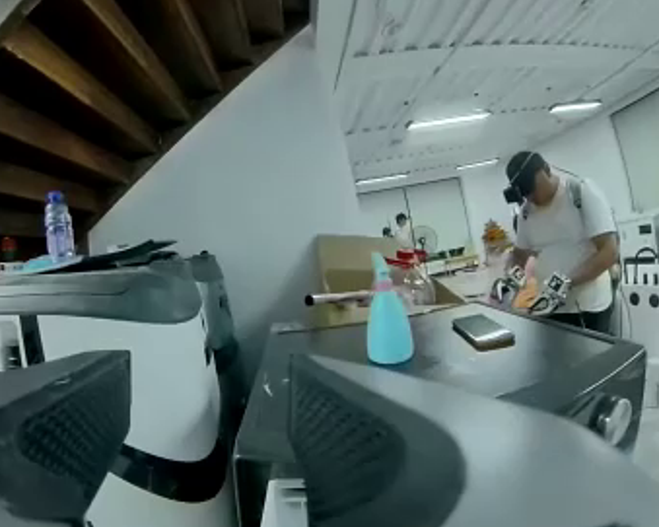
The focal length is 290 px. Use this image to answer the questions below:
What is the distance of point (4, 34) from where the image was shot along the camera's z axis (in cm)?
30.6

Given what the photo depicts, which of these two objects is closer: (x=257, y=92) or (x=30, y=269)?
(x=30, y=269)

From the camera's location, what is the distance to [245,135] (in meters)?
1.649

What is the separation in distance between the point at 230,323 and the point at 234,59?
158.0 centimetres

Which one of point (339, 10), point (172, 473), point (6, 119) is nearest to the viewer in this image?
point (172, 473)

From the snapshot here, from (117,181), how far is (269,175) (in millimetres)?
971

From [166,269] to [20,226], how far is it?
1.285 meters

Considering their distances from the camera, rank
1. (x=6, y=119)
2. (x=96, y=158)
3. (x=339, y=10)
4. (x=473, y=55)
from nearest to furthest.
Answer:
(x=6, y=119) → (x=96, y=158) → (x=339, y=10) → (x=473, y=55)

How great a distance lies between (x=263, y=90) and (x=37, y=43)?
1.367 metres

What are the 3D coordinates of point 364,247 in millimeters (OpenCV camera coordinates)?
(205, -88, 1794)

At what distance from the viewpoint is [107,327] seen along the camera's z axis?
403mm

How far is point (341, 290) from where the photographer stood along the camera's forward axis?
156.8 cm

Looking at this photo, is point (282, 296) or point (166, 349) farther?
point (282, 296)

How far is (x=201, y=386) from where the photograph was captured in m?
0.566

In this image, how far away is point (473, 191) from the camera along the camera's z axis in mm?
5919

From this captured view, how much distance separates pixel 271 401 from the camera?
1.460 feet

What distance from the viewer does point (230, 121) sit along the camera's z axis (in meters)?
1.614

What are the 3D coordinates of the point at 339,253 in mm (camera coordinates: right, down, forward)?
(56, -54, 1718)

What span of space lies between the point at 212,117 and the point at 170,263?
1.371 m

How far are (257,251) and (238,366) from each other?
0.659 meters

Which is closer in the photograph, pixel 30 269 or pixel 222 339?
pixel 30 269

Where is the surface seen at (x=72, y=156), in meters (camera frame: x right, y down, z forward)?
(-1.164, -0.477, 0.942)

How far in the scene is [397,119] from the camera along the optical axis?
4.049m
